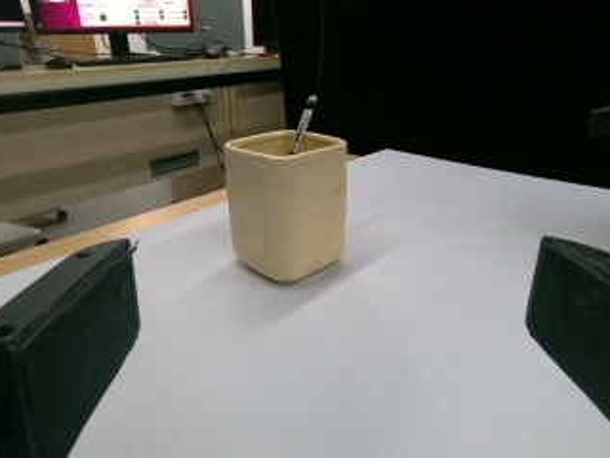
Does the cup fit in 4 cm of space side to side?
no
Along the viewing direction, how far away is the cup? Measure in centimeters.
about 30.8 cm
